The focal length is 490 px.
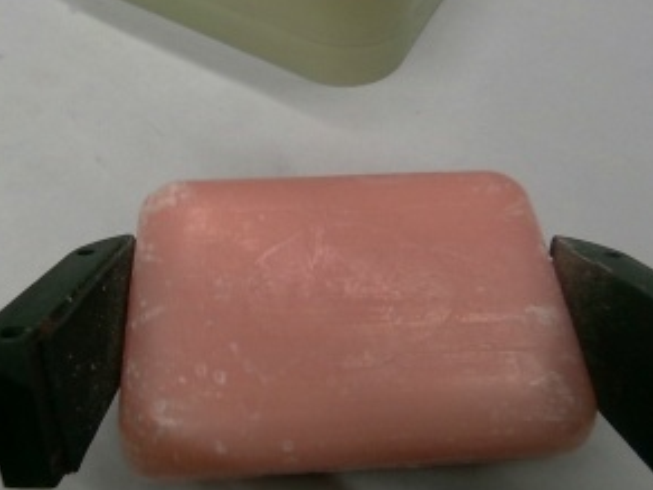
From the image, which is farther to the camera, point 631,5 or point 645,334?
point 631,5

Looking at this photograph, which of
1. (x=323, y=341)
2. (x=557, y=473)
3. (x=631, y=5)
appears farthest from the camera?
(x=631, y=5)

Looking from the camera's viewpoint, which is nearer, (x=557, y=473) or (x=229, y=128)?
(x=557, y=473)

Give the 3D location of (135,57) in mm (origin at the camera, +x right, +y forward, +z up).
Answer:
(-58, 143, 57)

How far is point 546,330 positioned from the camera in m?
0.077

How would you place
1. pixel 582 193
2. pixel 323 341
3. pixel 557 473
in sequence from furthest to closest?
pixel 582 193, pixel 557 473, pixel 323 341

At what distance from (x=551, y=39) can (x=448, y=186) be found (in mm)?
102

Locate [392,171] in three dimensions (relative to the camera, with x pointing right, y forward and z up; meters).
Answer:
(0.017, 0.130, 0.020)

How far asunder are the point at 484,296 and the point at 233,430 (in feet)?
0.142

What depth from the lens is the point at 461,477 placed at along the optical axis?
0.091 metres

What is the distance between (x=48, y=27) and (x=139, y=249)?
0.109 m

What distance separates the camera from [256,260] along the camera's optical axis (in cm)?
7.9

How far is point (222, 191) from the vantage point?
0.279 ft

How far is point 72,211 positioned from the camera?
0.118 metres

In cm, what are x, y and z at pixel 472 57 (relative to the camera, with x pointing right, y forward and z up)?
(4.5, 15.2, 5.8)

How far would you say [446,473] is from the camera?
0.093 m

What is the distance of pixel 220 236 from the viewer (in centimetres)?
8.1

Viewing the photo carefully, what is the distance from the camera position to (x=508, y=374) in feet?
0.239

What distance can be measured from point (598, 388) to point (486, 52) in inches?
4.31

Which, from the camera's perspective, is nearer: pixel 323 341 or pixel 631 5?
pixel 323 341

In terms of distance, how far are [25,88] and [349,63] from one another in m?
0.094

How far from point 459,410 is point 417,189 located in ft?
0.123

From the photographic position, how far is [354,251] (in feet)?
0.263
